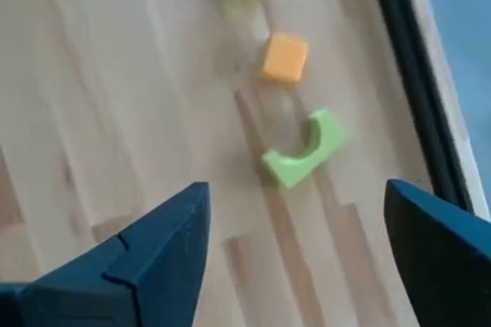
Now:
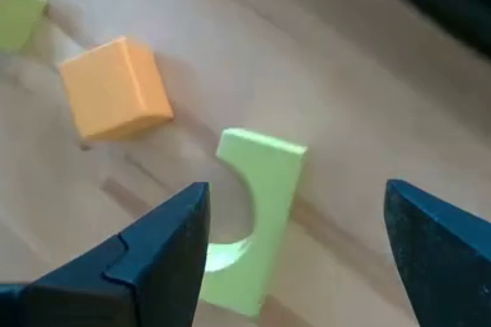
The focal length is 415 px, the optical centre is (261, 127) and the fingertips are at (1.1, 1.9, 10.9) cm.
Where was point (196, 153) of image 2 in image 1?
[288, 107]
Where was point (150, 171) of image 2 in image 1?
[262, 102]
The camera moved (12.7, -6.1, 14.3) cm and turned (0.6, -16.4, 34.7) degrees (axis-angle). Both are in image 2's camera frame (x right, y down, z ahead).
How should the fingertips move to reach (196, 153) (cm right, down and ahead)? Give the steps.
Match in image 1: (288, 107)
Lens distortion: small
Without the rotation = (288, 107) rotated by (-0.6, 16.4, -34.7) degrees = (389, 61)
Shift in x = 389 - 196 = 193 px
Pixels from centre = 389 - 261 = 128 px
Depth = (focal length × move right - pixels from centre × move ahead) / shift = (415 × 12.7 - 128 × 14.3) / 193 = (5270.5 - 1830.4) / 193 = 3440.1 / 193 = 17.8 cm
Right of the camera = (x - centre x) × depth / focal length = (196 - 261) × 17.8 / 415 = -2.8 cm
Down from the camera = (y - centre y) × depth / focal length = (153 - 127) × 17.8 / 415 = 1.1 cm
Offset = (right, down, depth) - fingertips = (-2.8, 1.1, 17.8) - (1.1, 1.9, 10.9) = (-3.9, -0.8, 6.9) cm
Would closing now pinch that exact spot? no
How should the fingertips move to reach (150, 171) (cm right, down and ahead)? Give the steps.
Match in image 1: (262, 102)
Lens distortion: small
Without the rotation = (262, 102) rotated by (-0.6, 16.4, -34.7) degrees = (363, 73)
Shift in x = 363 - 150 = 213 px
Pixels from centre = 363 - 261 = 102 px
Depth = (focal length × move right - pixels from centre × move ahead) / shift = (415 × 12.7 - 102 × 14.3) / 213 = (5270.5 - 1458.6) / 213 = 3811.9 / 213 = 17.9 cm
Right of the camera = (x - centre x) × depth / focal length = (150 - 261) × 17.9 / 415 = -4.8 cm
Down from the camera = (y - centre y) × depth / focal length = (171 - 127) × 17.9 / 415 = 1.9 cm
Offset = (right, down, depth) - fingertips = (-4.8, 1.9, 17.9) - (1.1, 1.9, 10.9) = (-5.9, 0.0, 7.0) cm
Would closing now pinch that exact spot? no
